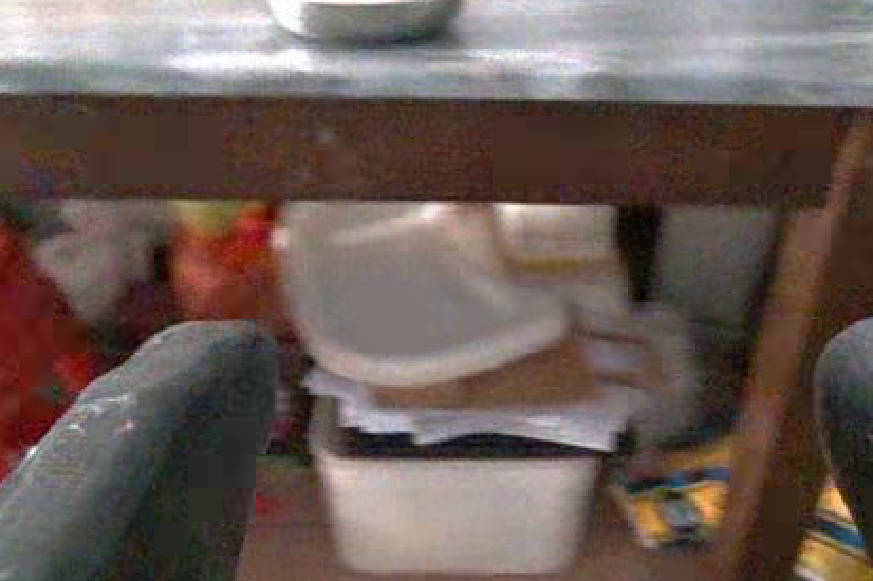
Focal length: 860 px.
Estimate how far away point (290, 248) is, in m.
1.123
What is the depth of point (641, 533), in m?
1.083
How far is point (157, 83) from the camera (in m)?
0.467
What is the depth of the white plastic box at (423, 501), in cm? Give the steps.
Physical size ≈ 31.9 cm
Edge pixels: (321, 481), (583, 533)
Size in the image = √((583 − 321)² + (533 − 481)²) = 267 px
Distance from the camera = focal length × physical size ÷ size in the image = 860 × 31.9 ÷ 267 = 102.7 cm
